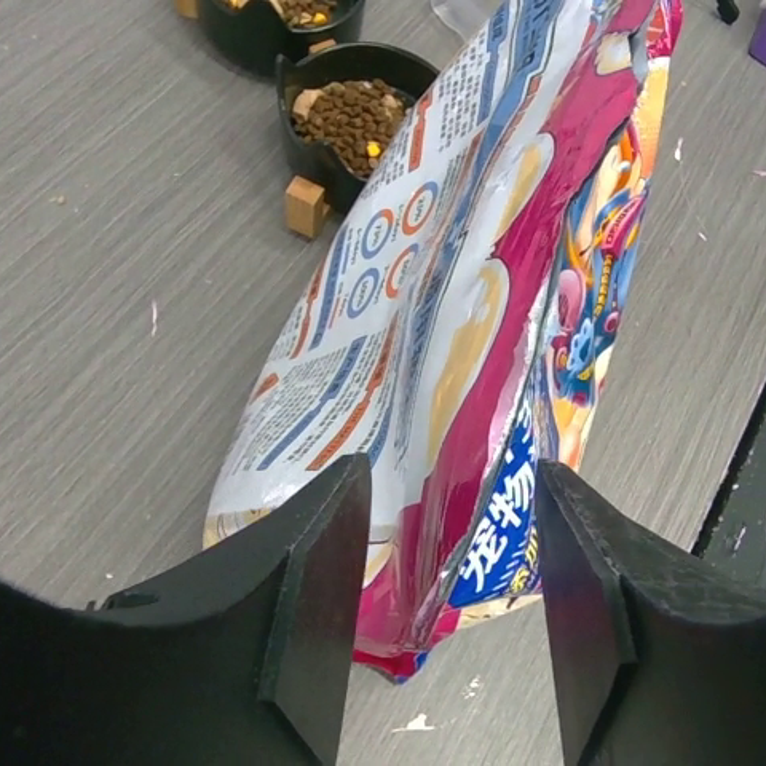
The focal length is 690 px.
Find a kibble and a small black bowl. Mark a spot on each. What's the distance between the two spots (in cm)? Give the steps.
Kibble: pixel (350, 112), depth ≈ 48.4 cm
Small black bowl: pixel (251, 35), depth ≈ 49.2 cm
Difference in the image plane ≈ 9.4 cm
Depth difference = 49.2 − 48.4 = 0.8 cm
Straight-line distance = √(difference in the image plane² + depth difference²) = √(9.4² + 0.8²) = 9.4 cm
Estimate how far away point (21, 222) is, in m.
0.444
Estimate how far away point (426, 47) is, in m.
0.580
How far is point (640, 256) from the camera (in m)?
0.545
